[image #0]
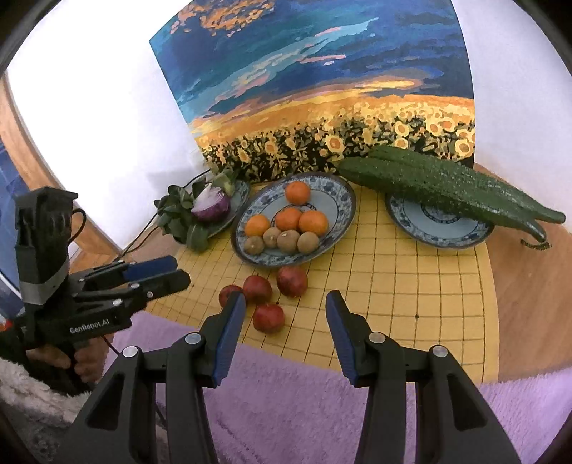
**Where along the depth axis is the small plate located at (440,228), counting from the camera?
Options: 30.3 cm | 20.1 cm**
20.1 cm

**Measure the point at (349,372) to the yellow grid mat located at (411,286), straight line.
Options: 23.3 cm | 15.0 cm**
15.0 cm

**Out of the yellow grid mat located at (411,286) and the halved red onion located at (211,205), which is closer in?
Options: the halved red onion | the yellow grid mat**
the yellow grid mat

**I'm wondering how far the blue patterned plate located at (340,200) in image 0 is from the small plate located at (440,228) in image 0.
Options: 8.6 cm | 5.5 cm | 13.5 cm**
13.5 cm

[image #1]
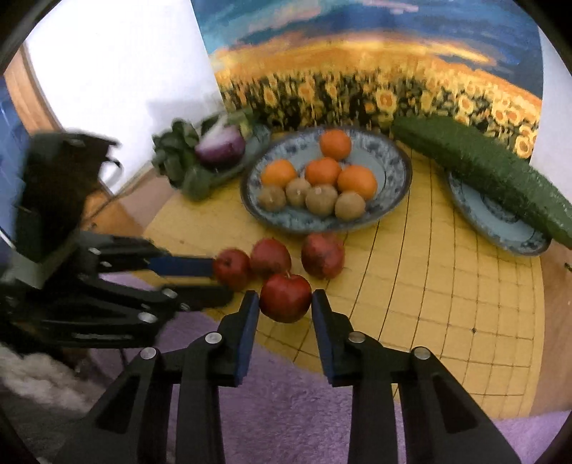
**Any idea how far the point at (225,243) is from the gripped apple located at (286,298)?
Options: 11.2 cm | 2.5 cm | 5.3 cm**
11.2 cm

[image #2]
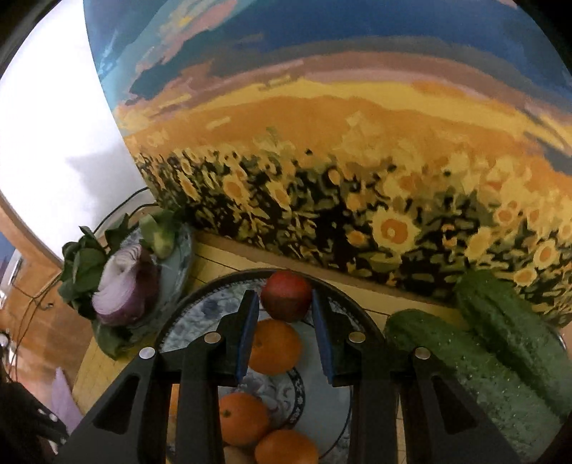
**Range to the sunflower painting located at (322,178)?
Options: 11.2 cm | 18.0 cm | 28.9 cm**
11.2 cm

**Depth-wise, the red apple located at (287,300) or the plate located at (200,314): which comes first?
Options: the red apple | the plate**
the red apple

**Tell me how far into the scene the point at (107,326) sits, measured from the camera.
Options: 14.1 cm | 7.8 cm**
14.1 cm

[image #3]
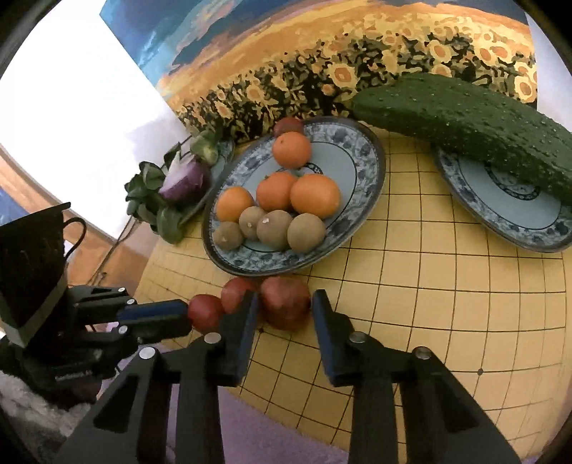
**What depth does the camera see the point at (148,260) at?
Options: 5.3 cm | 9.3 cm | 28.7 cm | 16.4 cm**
28.7 cm

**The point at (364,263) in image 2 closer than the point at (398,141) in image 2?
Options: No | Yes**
No

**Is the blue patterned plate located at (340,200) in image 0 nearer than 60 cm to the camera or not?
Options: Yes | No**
Yes

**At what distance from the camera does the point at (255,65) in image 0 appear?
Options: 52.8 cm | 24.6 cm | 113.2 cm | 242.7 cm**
24.6 cm

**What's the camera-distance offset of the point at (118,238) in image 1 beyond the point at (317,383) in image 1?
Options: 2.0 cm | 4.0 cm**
4.0 cm

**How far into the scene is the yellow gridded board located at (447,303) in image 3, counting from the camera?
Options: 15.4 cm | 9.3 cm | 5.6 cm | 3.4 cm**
9.3 cm

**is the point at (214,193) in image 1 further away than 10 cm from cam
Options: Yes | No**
Yes

